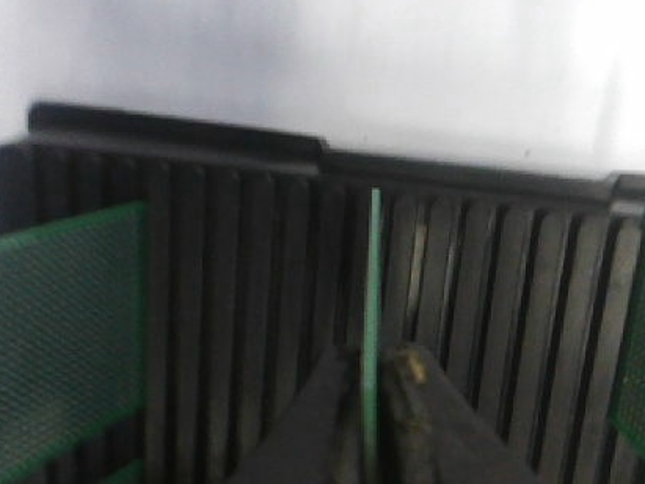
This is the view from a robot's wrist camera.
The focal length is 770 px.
- the surface at (433, 269)–the surface at (353, 392) distance: 9.7 centimeters
- farther target (the surface at (267, 33), the surface at (353, 392)): The surface at (267, 33)
- the surface at (201, 131) range from camera: 23.0 centimeters
- depth reading for the surface at (542, 348): 19.9 centimeters
- the surface at (201, 139) observed depth: 22.7 centimeters
- depth to the surface at (433, 269): 20.0 centimeters
